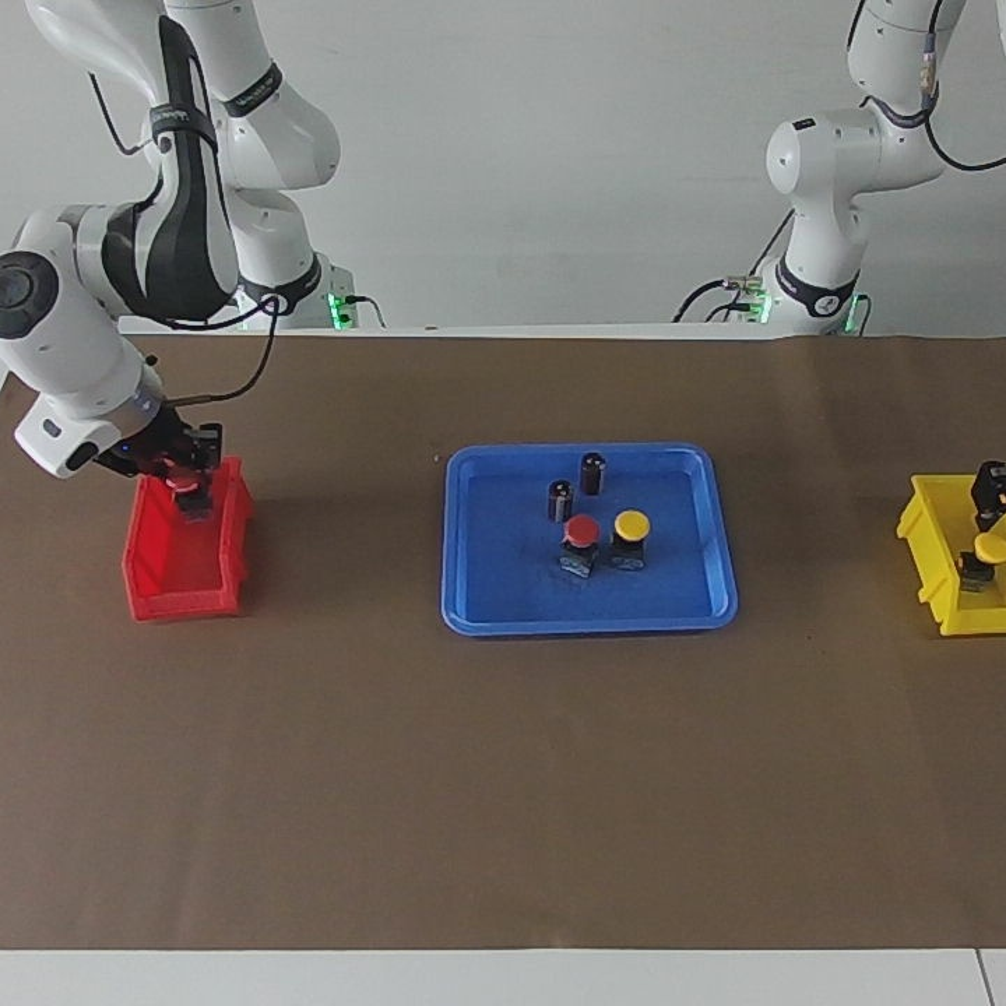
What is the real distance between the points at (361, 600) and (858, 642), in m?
0.569
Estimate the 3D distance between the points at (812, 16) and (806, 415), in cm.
80.9
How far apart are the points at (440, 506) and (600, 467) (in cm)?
20.2
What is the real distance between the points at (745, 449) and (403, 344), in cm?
50.5
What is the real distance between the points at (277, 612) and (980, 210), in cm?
169.2
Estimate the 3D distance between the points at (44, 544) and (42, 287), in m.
0.475
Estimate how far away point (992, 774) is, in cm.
88.1
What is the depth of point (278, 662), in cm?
94.2
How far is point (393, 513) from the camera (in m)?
1.063
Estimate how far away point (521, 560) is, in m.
1.022
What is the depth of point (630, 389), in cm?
119.1
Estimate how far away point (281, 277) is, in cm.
125.2
